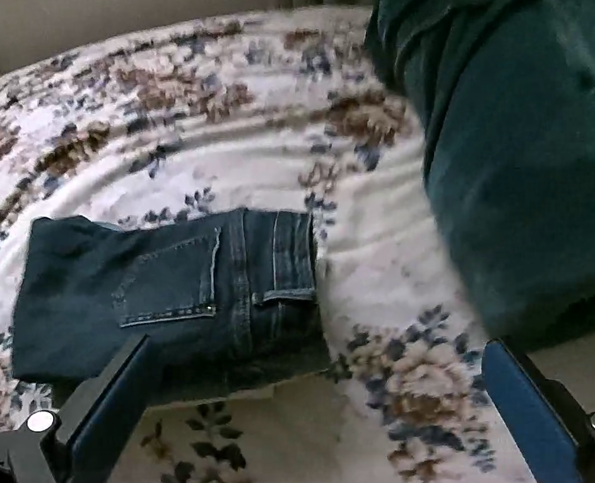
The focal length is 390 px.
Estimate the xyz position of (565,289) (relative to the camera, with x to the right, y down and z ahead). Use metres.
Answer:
(0.231, 0.044, 0.278)

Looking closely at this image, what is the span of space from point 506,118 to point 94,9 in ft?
4.99

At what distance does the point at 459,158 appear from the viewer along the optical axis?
39.7 cm

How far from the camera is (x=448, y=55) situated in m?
0.46

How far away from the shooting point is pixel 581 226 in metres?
0.28

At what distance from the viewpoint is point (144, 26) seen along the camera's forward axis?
1278 millimetres

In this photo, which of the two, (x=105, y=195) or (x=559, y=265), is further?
(x=105, y=195)

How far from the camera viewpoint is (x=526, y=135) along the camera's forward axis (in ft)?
1.14

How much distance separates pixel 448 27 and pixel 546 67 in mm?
172

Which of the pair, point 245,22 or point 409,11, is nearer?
point 409,11

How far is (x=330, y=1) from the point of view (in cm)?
119.9

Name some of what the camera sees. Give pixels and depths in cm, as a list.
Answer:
- heaped dark garment (575, 139): 30.6 cm

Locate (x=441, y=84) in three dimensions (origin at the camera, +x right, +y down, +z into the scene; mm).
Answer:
(185, -205, 453)

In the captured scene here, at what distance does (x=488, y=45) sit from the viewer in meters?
0.43

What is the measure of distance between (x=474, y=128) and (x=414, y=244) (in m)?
0.15

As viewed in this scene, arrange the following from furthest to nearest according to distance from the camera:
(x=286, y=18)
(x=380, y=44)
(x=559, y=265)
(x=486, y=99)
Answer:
1. (x=286, y=18)
2. (x=380, y=44)
3. (x=486, y=99)
4. (x=559, y=265)

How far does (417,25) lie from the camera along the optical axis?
0.50 metres

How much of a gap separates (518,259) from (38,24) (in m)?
1.78
